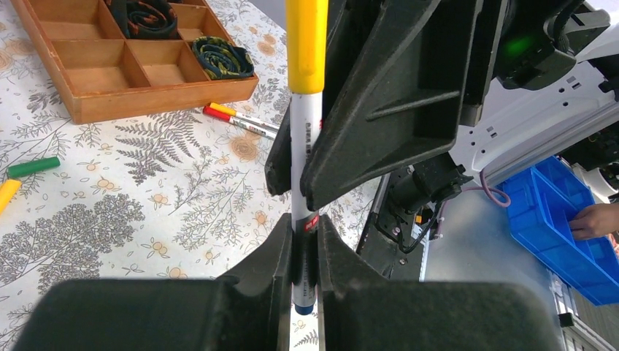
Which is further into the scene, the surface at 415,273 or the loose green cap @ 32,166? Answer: the surface at 415,273
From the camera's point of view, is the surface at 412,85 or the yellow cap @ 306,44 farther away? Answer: the surface at 412,85
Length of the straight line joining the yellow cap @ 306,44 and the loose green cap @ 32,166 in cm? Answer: roughly 37.3 centimeters
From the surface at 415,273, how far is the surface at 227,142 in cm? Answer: roughly 37.6 centimeters
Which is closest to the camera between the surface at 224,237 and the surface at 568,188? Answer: the surface at 224,237
